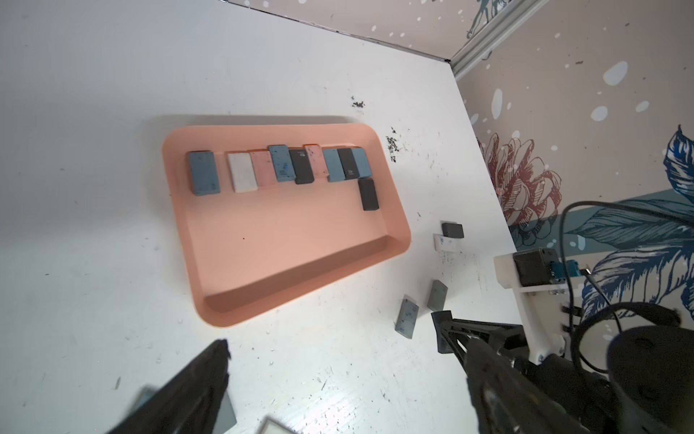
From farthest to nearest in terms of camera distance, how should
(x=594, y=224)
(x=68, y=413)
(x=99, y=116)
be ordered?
(x=594, y=224), (x=99, y=116), (x=68, y=413)

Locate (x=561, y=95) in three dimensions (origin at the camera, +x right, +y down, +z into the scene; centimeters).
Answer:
(43.8, -22.2, 49.4)

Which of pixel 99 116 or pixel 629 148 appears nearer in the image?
pixel 99 116

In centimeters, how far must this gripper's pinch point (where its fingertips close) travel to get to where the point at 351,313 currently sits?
23.5

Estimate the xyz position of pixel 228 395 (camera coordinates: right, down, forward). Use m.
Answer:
(-0.112, 0.165, 0.235)

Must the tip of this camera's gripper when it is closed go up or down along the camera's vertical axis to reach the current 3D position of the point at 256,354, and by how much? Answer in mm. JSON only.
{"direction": "down", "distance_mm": 88}

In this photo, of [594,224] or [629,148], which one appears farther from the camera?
[594,224]

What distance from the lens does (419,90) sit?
20.77 inches

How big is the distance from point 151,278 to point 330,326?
0.19 m

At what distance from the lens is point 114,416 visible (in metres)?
0.20

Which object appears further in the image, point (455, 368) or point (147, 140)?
point (455, 368)

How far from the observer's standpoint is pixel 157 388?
21.2 centimetres

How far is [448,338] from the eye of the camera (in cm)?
28.6

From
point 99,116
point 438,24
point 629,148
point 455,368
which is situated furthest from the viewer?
point 438,24

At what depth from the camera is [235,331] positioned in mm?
251

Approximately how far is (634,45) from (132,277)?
30.23 inches

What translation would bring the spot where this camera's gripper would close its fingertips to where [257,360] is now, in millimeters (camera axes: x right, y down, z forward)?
(-91, 94, 159)

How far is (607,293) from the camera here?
1.562 ft

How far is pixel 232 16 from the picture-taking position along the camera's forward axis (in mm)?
349

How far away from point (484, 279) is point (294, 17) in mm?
566

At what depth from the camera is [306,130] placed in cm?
31.9

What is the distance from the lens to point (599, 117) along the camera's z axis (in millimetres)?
449

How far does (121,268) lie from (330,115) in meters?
0.31

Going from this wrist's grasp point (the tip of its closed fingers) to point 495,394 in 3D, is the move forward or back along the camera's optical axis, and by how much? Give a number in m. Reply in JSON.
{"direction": "back", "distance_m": 0.017}

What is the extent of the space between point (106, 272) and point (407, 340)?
0.35m

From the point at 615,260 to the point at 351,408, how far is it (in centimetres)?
54.7

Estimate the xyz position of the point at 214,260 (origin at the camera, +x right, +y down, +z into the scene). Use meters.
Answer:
(-0.138, 0.048, 0.257)
